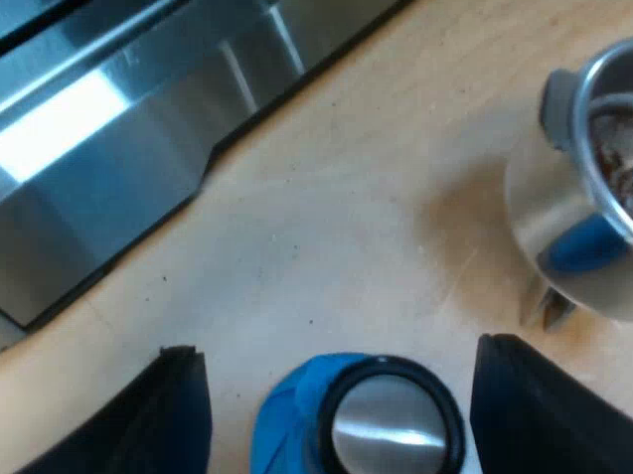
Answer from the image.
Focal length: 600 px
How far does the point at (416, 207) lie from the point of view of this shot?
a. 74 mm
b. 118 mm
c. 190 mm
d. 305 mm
c.
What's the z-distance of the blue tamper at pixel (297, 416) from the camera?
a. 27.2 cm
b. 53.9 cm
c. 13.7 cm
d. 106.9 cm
c.
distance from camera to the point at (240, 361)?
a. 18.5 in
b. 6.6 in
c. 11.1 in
b.
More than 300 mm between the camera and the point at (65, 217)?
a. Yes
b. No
b.
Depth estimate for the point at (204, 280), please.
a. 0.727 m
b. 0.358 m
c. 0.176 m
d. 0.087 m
c.
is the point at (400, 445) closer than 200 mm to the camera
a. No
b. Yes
b.
